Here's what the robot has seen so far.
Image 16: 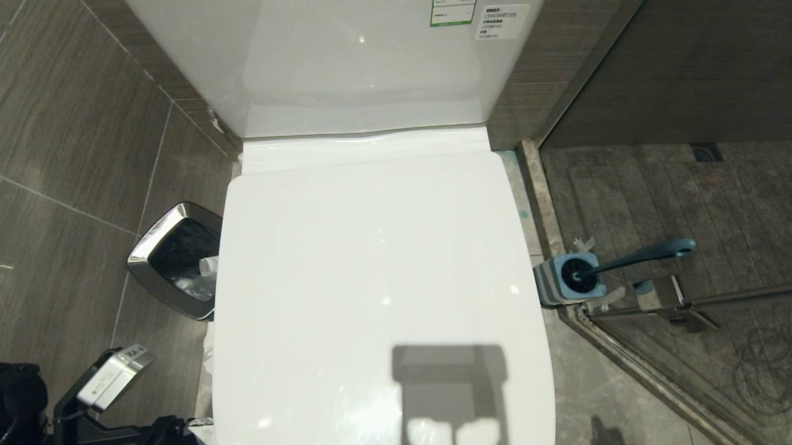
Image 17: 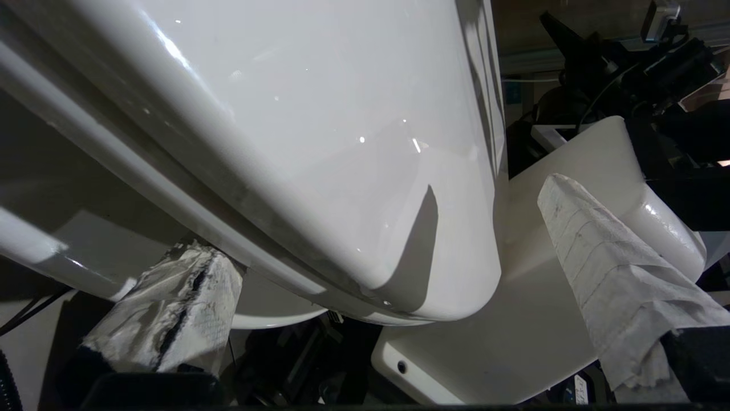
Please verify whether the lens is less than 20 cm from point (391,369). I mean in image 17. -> nope
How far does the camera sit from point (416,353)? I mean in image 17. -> 33.8 cm
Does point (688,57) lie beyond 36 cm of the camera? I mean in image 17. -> yep
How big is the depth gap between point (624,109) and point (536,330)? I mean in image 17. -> 25.7 cm
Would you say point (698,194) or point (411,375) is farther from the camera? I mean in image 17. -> point (411,375)
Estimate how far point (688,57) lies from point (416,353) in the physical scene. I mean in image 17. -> 54.3 cm
